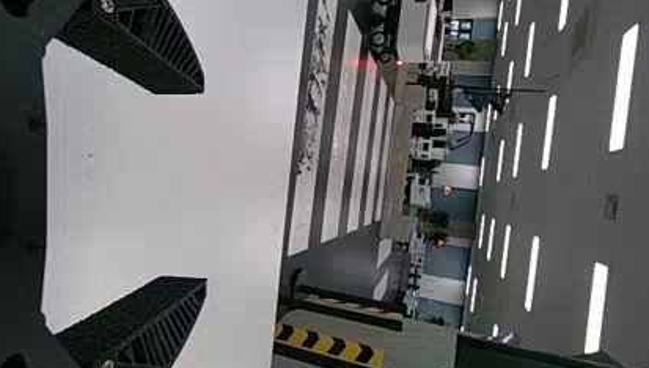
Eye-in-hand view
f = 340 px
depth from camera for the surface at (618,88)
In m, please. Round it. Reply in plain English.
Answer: It's roughly 3.4 m from the lens.
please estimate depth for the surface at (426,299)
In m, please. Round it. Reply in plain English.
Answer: I'd estimate 11.4 m.
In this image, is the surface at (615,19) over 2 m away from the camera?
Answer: yes
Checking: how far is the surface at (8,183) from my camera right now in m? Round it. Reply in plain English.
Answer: Estimated at 0.1 m.
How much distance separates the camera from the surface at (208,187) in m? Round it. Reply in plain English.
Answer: Approximately 0.4 m.
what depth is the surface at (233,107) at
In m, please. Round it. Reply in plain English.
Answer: It's 0.5 m away.
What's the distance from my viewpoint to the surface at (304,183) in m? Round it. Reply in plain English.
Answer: That's 2.7 m.
